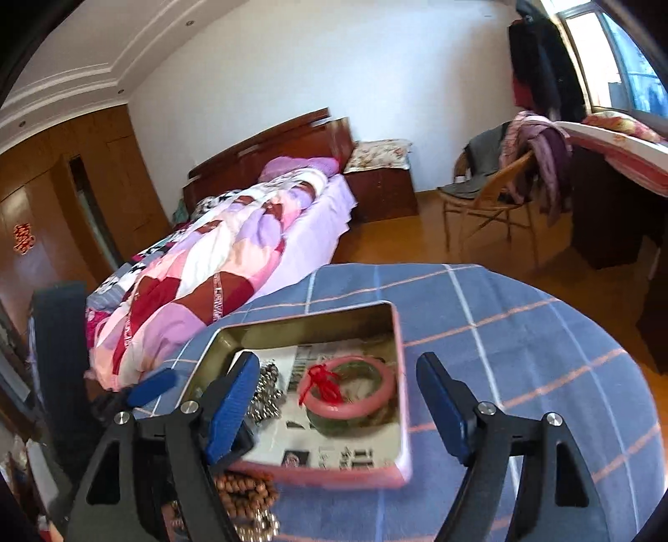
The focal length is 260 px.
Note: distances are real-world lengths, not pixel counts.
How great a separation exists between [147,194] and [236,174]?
158.3cm

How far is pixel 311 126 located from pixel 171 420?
2.34 metres

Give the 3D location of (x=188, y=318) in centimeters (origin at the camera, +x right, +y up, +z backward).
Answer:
(-35.7, -7.6, -54.1)

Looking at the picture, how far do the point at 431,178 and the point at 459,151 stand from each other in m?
0.38

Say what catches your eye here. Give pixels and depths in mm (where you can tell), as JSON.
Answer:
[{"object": "silver chain", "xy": [262, 395]}, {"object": "pink bangle", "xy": [355, 407]}, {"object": "metal tin", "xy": [398, 333], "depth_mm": 186}, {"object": "red string charm", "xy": [321, 382]}, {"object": "cloth", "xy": [521, 341], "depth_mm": 177}]

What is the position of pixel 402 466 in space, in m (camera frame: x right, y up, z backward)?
(0.036, -0.098, -0.111)

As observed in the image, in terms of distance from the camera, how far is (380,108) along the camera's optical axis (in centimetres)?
179.7

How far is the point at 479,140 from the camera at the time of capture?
103.8 cm

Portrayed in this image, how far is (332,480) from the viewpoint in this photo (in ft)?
0.41

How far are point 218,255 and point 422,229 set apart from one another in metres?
1.41

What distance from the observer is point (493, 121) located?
1.59 m

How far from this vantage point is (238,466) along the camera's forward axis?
0.14m

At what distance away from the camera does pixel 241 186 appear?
225.0cm

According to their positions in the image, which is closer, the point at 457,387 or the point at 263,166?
the point at 457,387

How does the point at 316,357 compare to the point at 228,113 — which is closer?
the point at 316,357

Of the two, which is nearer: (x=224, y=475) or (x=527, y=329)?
(x=224, y=475)

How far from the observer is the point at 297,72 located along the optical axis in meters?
1.71

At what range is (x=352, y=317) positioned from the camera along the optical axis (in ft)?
0.78
